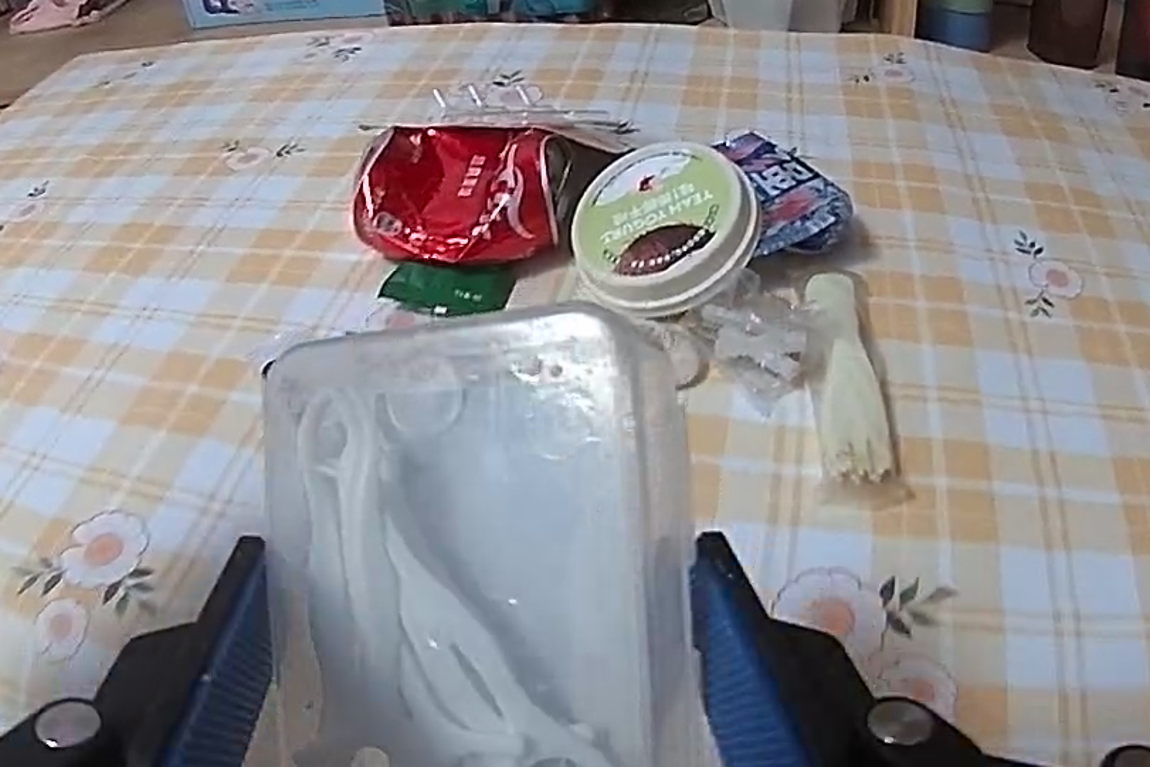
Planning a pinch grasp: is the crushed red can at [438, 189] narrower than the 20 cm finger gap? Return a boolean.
true
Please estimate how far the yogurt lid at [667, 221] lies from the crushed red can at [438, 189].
Estimated: 11.7 cm.
